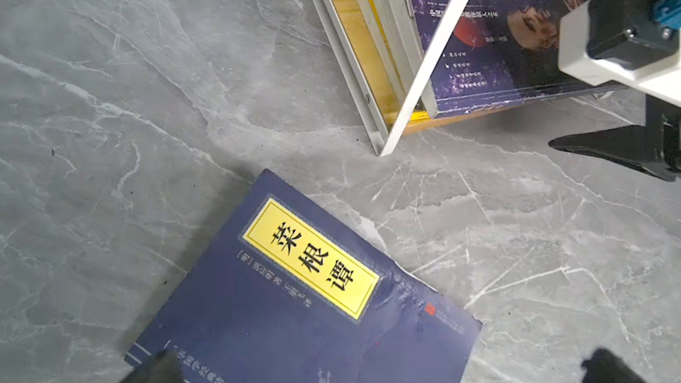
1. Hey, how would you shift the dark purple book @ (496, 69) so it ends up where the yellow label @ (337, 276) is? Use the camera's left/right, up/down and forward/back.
Left by 11.7 cm, down by 13.6 cm and back by 3.7 cm.
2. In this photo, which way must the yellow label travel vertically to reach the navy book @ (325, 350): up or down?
Down.
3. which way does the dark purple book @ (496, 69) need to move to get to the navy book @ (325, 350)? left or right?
Left.
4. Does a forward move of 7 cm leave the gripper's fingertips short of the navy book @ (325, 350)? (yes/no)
Yes.
